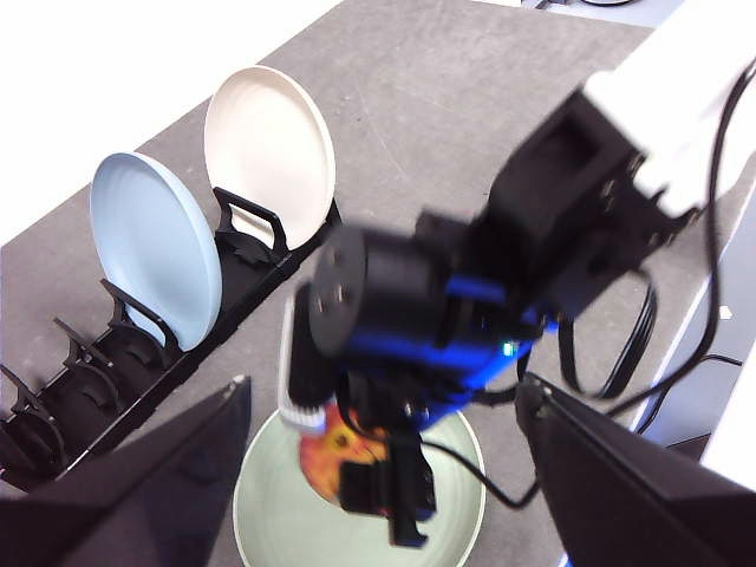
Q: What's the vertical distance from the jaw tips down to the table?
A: The fingertips are 12.8 inches off the table.
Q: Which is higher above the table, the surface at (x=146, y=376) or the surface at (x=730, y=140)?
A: The one that's higher is the surface at (x=730, y=140).
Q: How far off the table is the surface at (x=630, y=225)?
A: The surface at (x=630, y=225) is 10.9 inches above the table.
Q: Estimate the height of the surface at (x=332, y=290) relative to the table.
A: Measured up from the table, the surface at (x=332, y=290) is at 10.7 inches.
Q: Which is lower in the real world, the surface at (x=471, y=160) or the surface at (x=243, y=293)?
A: The one that's lower is the surface at (x=471, y=160).
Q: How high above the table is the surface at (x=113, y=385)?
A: The surface at (x=113, y=385) is 1.3 inches above the table.
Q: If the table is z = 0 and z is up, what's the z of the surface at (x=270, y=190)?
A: Measured up from the table, the surface at (x=270, y=190) is at 2.6 inches.
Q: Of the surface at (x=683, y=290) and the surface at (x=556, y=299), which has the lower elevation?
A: The one that's lower is the surface at (x=683, y=290).
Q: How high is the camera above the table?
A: The lens's height over the table is 17.5 inches.
